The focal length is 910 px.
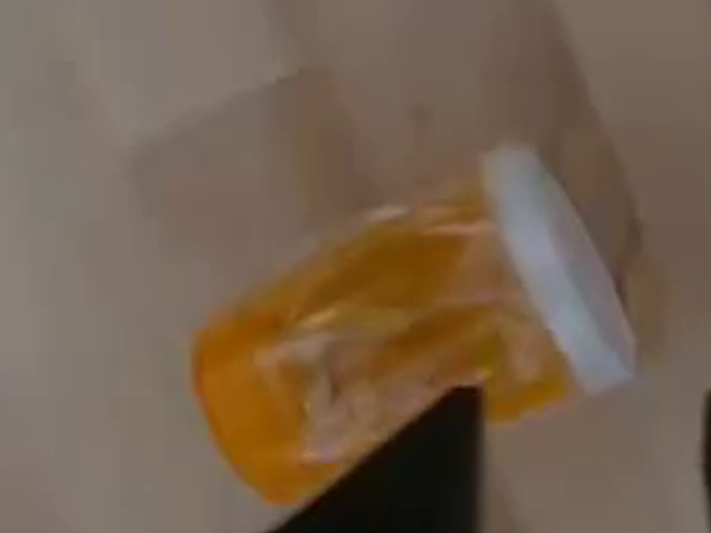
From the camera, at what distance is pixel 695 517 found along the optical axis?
0.178m

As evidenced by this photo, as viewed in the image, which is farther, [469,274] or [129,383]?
[129,383]

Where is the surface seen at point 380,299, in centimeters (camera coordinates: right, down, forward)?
(0.5, 0.6, 15.6)

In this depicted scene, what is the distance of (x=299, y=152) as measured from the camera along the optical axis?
0.189 meters

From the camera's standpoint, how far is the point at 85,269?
0.671 feet

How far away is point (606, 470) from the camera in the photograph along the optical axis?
0.182 meters

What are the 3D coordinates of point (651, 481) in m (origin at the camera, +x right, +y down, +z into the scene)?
(0.061, 0.045, 0.179)

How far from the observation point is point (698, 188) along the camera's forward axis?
17.0 centimetres

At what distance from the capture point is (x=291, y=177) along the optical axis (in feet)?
0.624

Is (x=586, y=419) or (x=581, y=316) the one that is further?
(x=586, y=419)

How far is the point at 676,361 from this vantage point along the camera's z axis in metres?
0.175

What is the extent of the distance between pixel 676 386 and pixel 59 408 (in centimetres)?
13.3

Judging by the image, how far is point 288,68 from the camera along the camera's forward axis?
18.8 cm

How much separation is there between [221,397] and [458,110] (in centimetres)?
7.1

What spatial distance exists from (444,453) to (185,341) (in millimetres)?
124

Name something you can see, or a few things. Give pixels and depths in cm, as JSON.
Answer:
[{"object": "orange bottle", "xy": [402, 319], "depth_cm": 15.5}]

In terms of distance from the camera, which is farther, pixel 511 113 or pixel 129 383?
pixel 129 383

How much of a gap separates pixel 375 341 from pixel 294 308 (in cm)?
1.6
